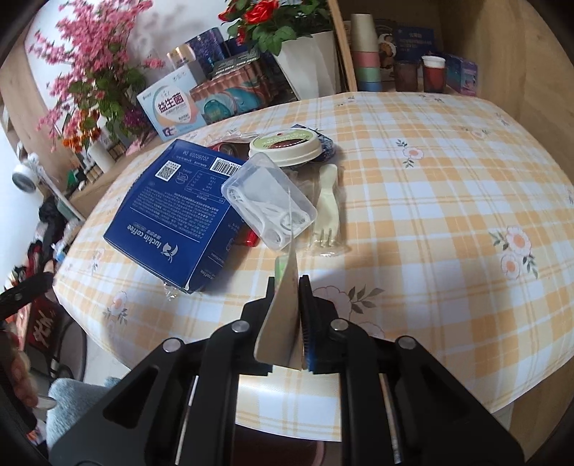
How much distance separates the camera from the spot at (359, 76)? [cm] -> approx. 43.3 centimetres
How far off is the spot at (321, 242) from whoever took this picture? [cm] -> approx. 19.7 centimetres
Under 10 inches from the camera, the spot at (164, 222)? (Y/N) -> Y
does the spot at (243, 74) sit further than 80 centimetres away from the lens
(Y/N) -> N
